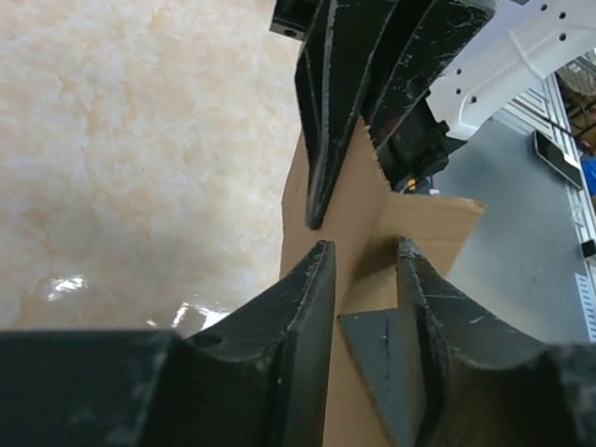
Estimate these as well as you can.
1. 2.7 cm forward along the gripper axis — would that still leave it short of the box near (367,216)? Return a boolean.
false
